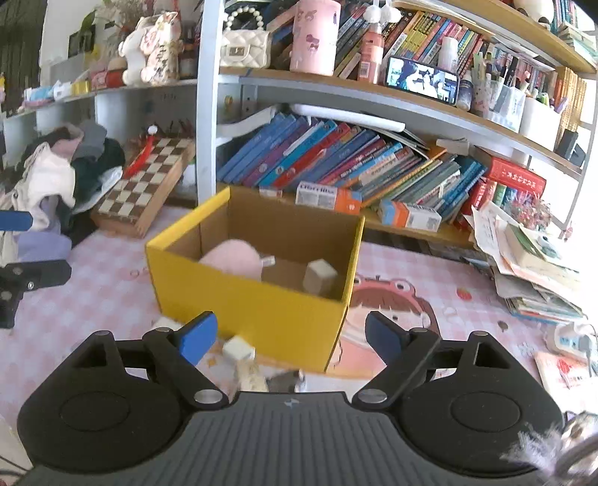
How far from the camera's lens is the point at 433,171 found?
570mm

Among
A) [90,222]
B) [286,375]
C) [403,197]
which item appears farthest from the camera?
[403,197]

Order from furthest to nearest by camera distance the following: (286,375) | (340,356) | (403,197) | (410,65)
1. (403,197)
2. (410,65)
3. (340,356)
4. (286,375)

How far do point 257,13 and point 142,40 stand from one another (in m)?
0.241

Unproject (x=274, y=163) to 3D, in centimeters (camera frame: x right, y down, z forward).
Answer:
(-4.2, -20.3, 62.9)

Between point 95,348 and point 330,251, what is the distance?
1.359ft

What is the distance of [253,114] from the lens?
0.535 m

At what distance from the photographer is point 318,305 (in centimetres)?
26.0

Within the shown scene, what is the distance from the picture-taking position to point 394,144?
555mm

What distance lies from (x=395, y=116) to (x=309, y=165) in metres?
0.294

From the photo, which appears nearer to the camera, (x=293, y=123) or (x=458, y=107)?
(x=458, y=107)

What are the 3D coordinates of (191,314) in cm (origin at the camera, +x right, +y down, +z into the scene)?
(-12.7, 8.0, 33.0)

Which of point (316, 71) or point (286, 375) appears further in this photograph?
point (316, 71)

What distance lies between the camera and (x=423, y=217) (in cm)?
58.1

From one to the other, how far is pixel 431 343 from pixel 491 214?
26.39 inches

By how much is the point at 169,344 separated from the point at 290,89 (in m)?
0.787

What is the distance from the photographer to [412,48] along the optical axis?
43.4 centimetres

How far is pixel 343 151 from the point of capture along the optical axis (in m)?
0.588

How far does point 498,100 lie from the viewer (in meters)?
0.376

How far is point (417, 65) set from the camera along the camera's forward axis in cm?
41.8

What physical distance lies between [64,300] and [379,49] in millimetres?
721

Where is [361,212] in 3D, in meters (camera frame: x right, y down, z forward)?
(0.162, -0.090, 0.633)
